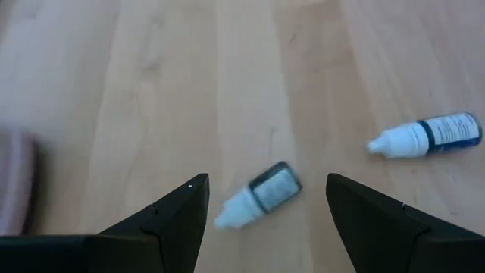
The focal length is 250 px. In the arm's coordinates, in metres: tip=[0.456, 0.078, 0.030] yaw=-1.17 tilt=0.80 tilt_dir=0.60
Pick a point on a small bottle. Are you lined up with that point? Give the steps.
Small bottle: at (447, 133)
Where the gripper would land if lowered vertically: (270, 188)
Error right in the image ≈ 0.086 m
Error up in the image ≈ 0.023 m
Image right, in the arm's axes = (cos(yaw), sin(yaw)) = (cos(-1.17), sin(-1.17)) = (0.390, -0.921)
Image up, in the arm's axes = (-sin(yaw), cos(yaw)) = (0.921, 0.390)
Move = error right × image right + error up × image up = 0.086 × (0.390, -0.921) + 0.023 × (0.921, 0.390) = (0.055, -0.070) m
Goal = tip + move = (0.456, 0.078) + (0.055, -0.070) = (0.511, 0.008) m
Distance to move = √(0.055² + (-0.070)²) = 0.089 m
Lined up (within 0.02 m)? 0.089 ≥ 0.02, so no
